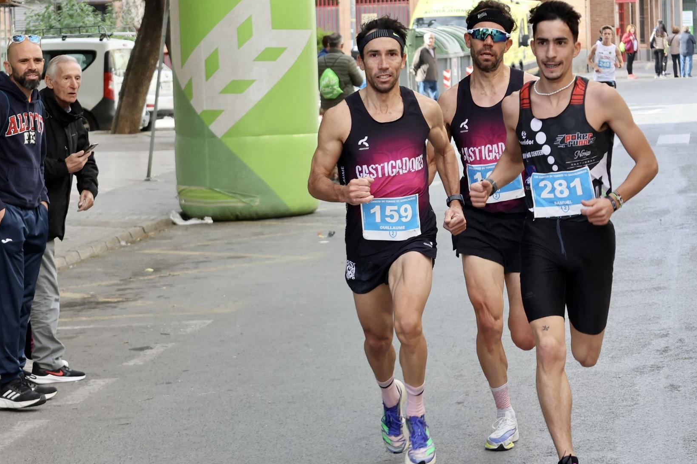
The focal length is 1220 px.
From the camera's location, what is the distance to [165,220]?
14.4 meters

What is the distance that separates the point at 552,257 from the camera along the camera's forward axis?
4906 mm

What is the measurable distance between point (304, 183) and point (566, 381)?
973 centimetres

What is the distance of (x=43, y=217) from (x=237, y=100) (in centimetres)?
709

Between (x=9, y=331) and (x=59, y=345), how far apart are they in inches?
25.0

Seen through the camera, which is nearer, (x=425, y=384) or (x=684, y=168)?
(x=425, y=384)

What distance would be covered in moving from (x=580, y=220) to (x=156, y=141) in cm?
2083

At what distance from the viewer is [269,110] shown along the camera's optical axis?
548 inches

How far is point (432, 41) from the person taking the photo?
87.3ft

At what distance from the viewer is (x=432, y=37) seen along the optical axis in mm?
26567

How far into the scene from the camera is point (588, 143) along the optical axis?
487 centimetres

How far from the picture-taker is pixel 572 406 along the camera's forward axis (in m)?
5.56

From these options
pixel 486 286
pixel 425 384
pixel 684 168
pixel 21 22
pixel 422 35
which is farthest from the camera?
pixel 21 22

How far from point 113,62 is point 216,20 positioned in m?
15.3

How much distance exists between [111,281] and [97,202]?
16.6 feet

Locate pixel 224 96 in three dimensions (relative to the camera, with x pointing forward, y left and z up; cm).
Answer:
(1380, 140, 153)

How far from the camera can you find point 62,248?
12.1m

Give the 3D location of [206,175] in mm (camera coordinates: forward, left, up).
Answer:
(14044, 1635, 650)

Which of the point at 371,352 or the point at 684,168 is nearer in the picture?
the point at 371,352

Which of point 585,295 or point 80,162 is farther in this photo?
point 80,162

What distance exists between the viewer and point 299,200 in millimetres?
14305

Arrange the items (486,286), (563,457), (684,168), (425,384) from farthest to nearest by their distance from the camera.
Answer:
1. (684,168)
2. (425,384)
3. (486,286)
4. (563,457)

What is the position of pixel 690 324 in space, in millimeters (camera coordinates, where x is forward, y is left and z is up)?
(7697, -2153, -583)
